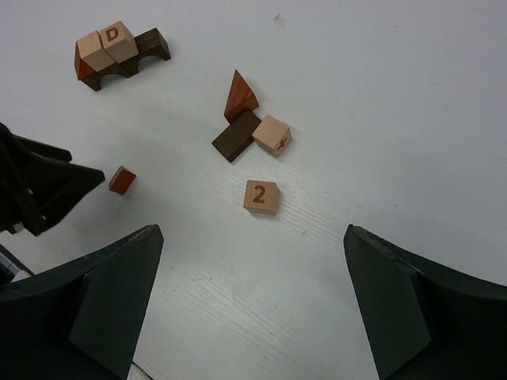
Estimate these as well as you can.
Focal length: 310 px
- How much distance separates the camera from the tower in centimeters? Number only.
= 39
- I'm about to grab the pale cube. How wide is it in centimeters? Number only.
= 4
- Using depth, how far is the dark brown block near [234, 135] from the pale cube near [272, 134] in centimeters? Number only.
= 5
- Give the depth of the red wedge relative to the camera. In centimeters, please. Number only.
= 35
- camera to the dark brown block distance pls
In centimeters, please. Number only.
= 36
